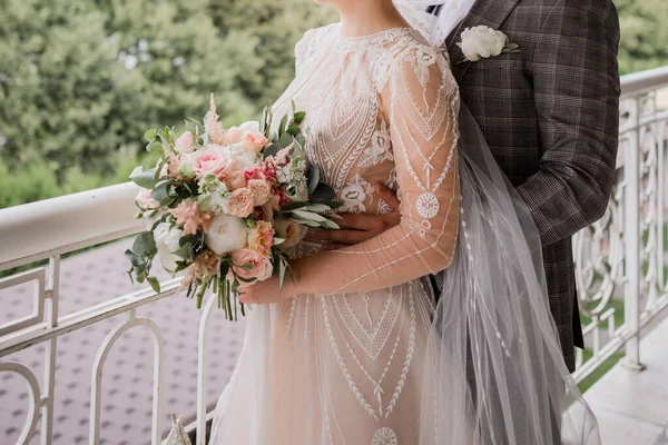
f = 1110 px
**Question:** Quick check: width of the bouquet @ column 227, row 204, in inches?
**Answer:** 12.1in

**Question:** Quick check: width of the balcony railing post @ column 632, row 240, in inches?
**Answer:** 1.7in

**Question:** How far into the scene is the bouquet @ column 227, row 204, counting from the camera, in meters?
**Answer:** 1.767m

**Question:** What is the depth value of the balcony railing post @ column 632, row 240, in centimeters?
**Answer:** 349.8cm

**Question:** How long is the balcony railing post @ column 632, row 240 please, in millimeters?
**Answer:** 855mm

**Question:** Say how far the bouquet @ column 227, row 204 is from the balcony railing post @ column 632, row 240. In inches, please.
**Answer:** 81.0in

